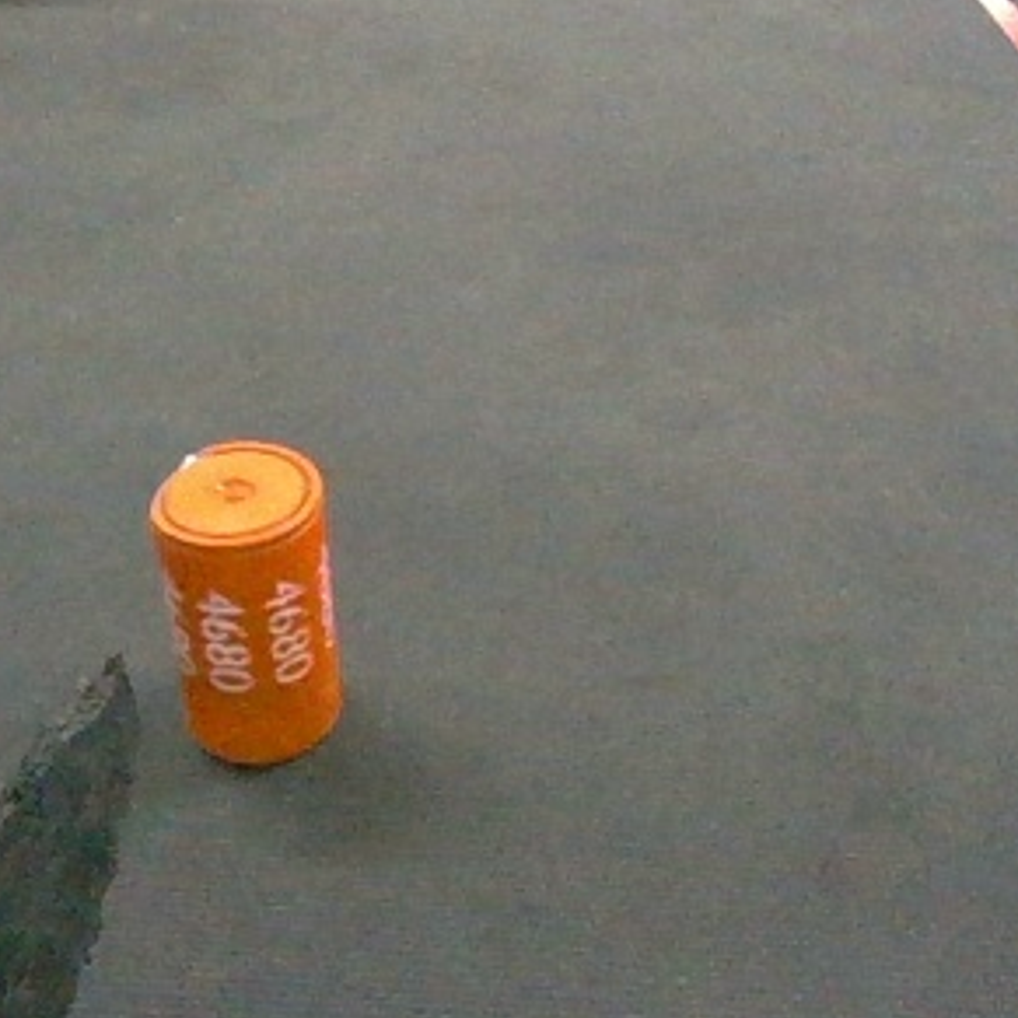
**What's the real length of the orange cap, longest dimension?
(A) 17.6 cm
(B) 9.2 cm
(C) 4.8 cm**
B

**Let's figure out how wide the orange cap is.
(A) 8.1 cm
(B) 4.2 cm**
B

